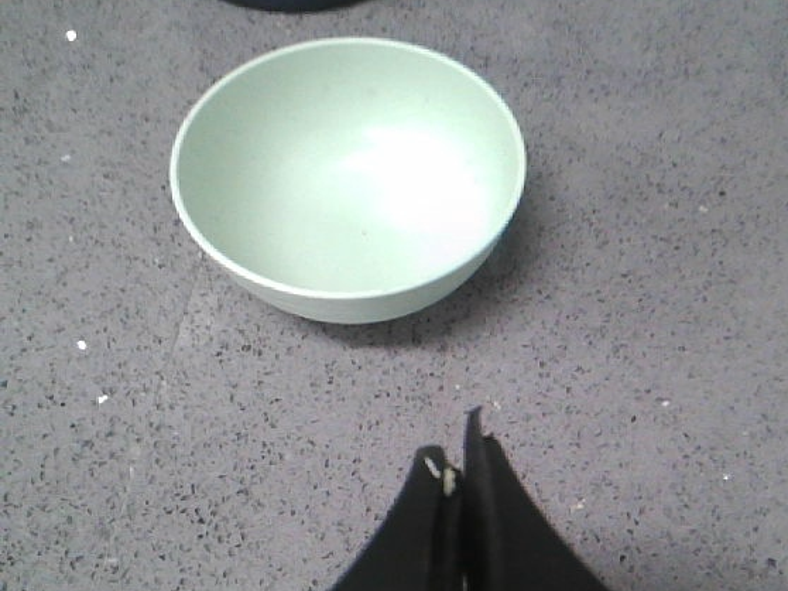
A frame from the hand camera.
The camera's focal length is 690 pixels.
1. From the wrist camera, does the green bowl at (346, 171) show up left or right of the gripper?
Going by the photo, left.
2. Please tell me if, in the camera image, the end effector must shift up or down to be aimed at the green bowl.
Nudge it up.
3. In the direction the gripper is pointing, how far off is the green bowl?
Around 232 mm to go.
